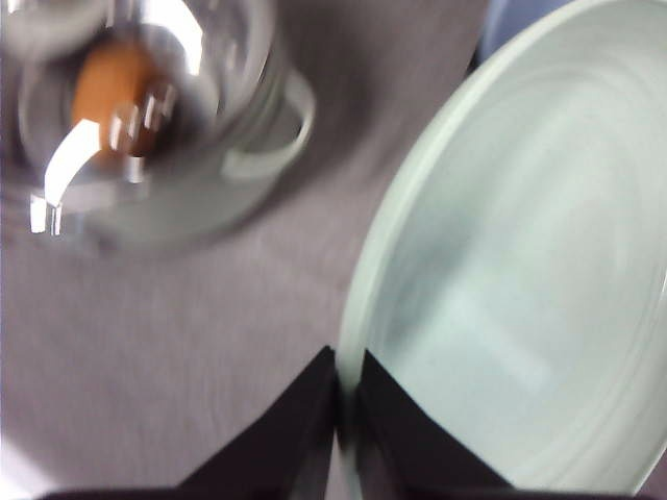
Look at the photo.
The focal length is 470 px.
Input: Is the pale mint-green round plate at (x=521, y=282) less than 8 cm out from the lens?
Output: no
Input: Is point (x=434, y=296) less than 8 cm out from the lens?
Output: no
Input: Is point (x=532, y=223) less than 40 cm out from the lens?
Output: yes
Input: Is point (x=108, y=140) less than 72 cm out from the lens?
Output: yes
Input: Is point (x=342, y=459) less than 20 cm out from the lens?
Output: yes
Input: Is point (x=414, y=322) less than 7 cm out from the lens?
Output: no
